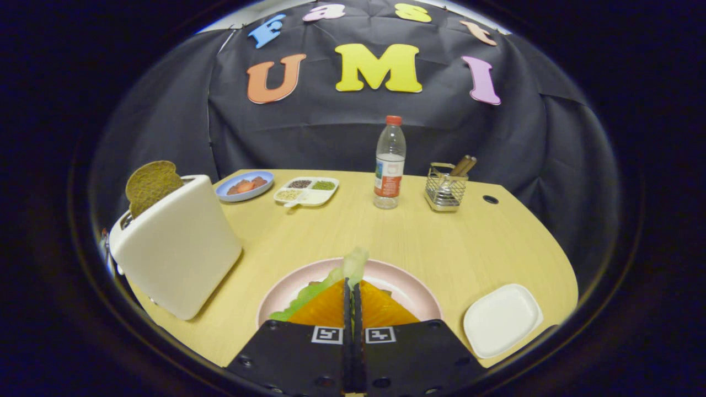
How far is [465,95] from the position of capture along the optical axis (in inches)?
20.25

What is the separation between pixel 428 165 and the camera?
0.72m

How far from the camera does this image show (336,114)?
65.4cm

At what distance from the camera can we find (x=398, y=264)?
266 mm

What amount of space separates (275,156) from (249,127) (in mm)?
235

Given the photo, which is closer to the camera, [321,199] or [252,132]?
[321,199]

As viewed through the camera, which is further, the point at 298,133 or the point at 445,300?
the point at 298,133

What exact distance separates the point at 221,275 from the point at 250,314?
8.6 centimetres

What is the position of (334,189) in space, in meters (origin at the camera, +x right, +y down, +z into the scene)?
(-0.064, -0.038, 0.477)

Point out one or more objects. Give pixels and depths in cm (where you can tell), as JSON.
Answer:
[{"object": "blue dish", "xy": [231, 193]}, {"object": "pink plate", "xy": [411, 286], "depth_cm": 19.4}, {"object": "wire basket", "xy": [446, 189]}, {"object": "white square tray", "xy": [502, 320]}, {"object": "white toaster", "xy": [176, 248]}, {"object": "leafy greens", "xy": [309, 295]}]

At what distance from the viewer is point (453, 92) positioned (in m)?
0.52

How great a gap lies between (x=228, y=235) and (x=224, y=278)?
3.37 inches

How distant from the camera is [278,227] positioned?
34.2cm

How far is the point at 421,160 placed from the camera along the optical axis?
2.329 feet

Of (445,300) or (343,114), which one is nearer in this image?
(445,300)

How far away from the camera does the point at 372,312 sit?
0.09 m

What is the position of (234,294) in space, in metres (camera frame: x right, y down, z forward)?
(-0.184, 0.158, 0.177)

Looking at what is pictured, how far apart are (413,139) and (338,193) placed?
1.416 feet
